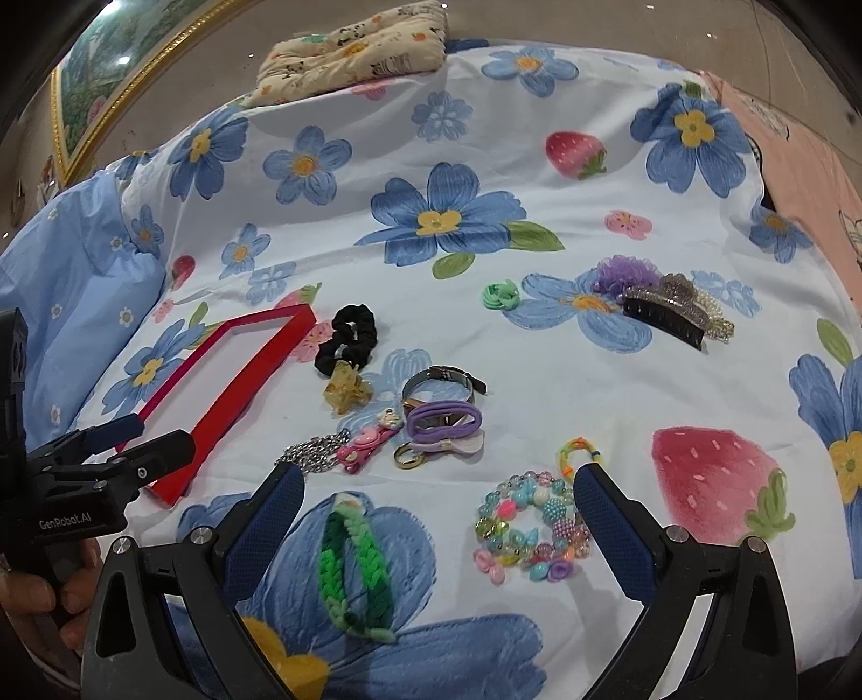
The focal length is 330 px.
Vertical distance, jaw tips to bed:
66 mm
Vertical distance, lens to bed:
175 mm
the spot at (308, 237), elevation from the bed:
62 mm
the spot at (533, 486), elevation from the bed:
0 mm
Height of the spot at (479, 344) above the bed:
0 mm
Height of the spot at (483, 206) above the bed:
43 mm
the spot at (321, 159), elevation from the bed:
200 mm
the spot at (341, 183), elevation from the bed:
139 mm
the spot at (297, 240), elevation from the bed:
63 mm
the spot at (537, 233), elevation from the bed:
16 mm
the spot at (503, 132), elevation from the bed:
167 mm
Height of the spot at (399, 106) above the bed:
261 mm
